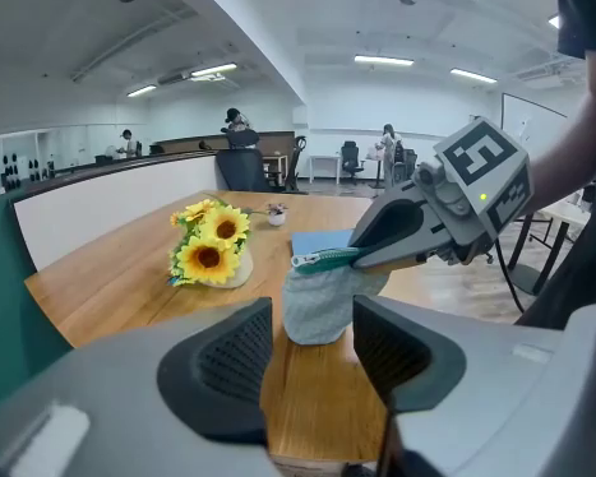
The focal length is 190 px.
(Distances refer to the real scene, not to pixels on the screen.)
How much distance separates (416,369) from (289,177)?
238.6cm

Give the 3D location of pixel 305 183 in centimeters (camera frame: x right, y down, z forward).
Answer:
(19.0, -144.7, 486.9)

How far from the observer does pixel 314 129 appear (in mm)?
4552

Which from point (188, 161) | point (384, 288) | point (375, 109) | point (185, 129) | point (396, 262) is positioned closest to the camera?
point (396, 262)

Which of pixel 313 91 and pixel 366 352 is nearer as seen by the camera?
pixel 366 352

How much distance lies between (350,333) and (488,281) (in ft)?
6.546

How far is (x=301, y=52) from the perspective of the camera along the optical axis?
10.418 ft

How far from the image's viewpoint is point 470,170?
116 mm

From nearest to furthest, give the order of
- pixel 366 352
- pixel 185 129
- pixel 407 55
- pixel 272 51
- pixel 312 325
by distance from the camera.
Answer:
pixel 366 352 < pixel 312 325 < pixel 272 51 < pixel 407 55 < pixel 185 129

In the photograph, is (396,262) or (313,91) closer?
(396,262)

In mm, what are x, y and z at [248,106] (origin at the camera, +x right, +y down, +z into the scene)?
(-1440, -3541, 4421)

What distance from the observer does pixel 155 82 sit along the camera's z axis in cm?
343.9

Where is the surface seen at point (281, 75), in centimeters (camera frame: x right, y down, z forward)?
(-31.6, -253.6, 237.1)

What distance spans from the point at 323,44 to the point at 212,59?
8.447ft

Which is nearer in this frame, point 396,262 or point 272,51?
point 396,262

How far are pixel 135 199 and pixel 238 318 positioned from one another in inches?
35.89

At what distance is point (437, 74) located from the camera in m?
3.046

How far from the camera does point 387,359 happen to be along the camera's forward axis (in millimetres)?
88

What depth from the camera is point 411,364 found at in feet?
0.237

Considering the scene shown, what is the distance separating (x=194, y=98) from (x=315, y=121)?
3573mm

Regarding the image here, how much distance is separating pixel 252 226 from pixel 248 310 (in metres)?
0.591

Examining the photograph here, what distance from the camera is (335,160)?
4.806 m

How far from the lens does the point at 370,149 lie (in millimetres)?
4439
